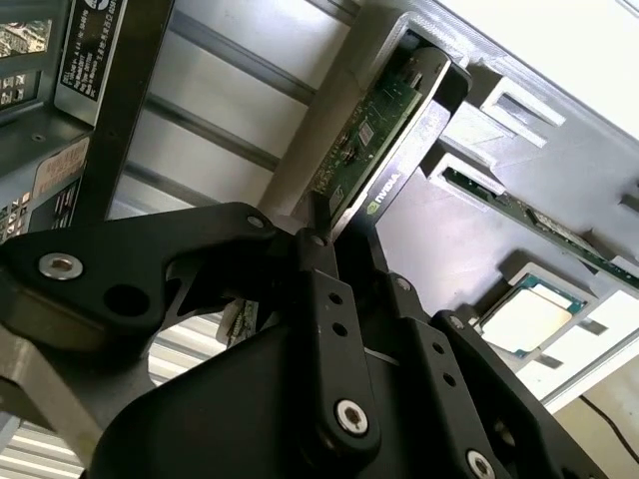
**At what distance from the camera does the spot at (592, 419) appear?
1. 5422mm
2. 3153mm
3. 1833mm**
3. 1833mm

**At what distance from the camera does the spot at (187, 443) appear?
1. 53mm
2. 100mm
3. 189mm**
1. 53mm

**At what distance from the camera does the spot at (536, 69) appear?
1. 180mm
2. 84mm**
1. 180mm

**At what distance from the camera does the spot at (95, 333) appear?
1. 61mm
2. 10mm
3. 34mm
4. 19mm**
1. 61mm

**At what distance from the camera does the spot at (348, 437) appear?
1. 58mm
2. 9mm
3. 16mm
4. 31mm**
1. 58mm

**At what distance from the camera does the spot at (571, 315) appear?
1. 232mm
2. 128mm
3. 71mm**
1. 232mm

